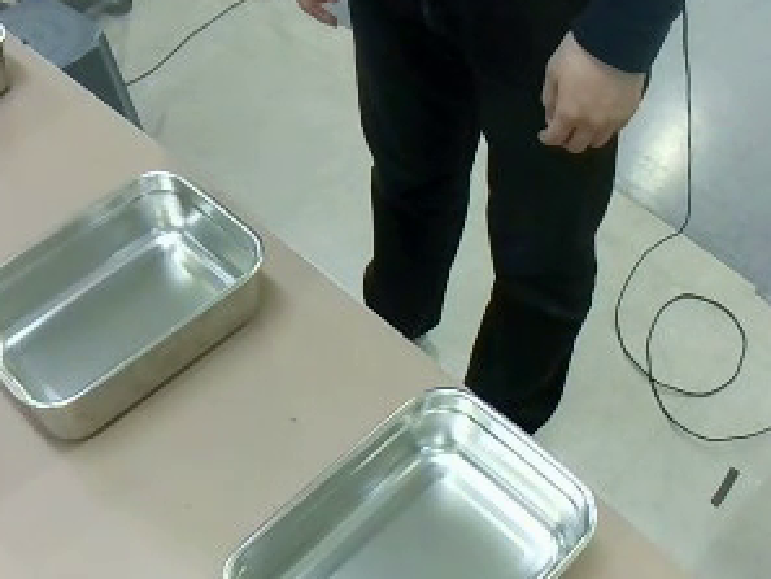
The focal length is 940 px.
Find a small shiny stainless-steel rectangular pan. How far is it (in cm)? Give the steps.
Location: (84, 320)
Edges: (3, 380), (233, 215)
Apparent size = √((233 - 3)² + (380 - 215)²) = 283 px
Physical size ≈ 19.1 cm
Depth = focal length · physical size / apparent size = 940 · 19.1 / 283 = 63.4 cm
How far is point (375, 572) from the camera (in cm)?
53.1
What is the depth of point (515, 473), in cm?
52.8
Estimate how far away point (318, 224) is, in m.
1.914
